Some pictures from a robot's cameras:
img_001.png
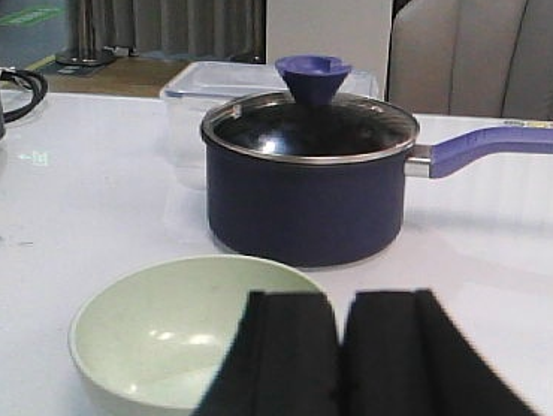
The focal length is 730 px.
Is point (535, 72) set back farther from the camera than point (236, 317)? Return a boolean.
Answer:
true
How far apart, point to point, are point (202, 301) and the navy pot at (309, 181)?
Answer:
0.112 m
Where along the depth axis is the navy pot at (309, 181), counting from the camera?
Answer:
0.514 m
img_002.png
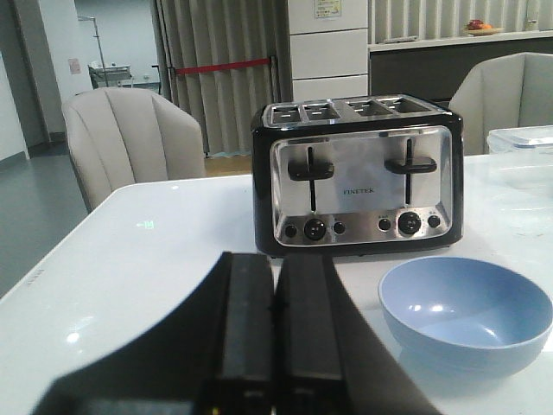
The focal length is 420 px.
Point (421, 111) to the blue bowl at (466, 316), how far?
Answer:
0.248 m
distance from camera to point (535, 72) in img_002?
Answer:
1.577 m
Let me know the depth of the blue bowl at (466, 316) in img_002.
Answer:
0.399 m
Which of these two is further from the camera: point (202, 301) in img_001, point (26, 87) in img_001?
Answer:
point (26, 87) in img_001
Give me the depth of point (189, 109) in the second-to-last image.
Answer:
0.698 m
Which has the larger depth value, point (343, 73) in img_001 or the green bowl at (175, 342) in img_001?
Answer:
point (343, 73) in img_001
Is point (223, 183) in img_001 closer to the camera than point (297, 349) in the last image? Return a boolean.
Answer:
false
